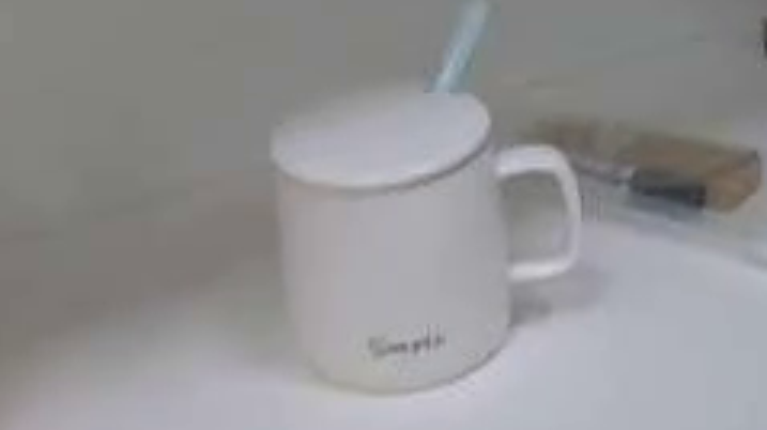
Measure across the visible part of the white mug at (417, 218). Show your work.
Real size ≈ 10.9 cm
Opposite edges: (284, 291), (550, 147)
Size in pixels = √((550 − 284)² + (291 − 147)²) = 302 px
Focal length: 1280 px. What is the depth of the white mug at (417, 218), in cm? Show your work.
Distance = focal length × real size ÷ size in pixels = 1280 × 10.9 ÷ 302 = 46.2 cm
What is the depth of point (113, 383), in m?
0.502
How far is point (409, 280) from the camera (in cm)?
44.8
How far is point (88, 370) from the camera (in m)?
0.513
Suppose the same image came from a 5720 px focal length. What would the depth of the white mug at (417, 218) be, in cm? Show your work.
Distance = focal length × real size ÷ size in pixels = 5720 × 10.9 ÷ 302 = 206.5 cm
